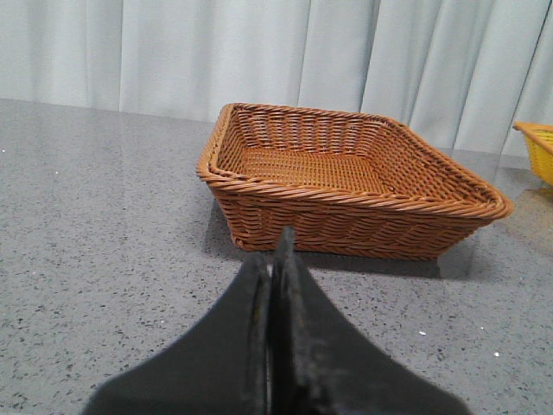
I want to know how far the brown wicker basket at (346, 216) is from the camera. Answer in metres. about 0.307 meters
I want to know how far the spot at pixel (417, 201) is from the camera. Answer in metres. about 0.305 meters
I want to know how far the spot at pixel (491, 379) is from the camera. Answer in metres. about 0.236 meters
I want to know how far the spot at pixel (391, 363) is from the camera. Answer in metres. about 0.069 meters
